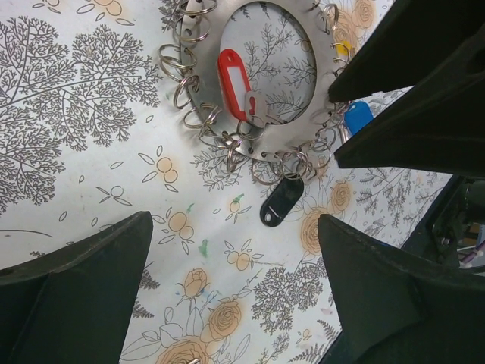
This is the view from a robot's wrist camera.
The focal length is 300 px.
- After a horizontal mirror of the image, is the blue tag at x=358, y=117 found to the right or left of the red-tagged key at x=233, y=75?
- left
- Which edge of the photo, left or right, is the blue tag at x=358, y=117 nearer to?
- right
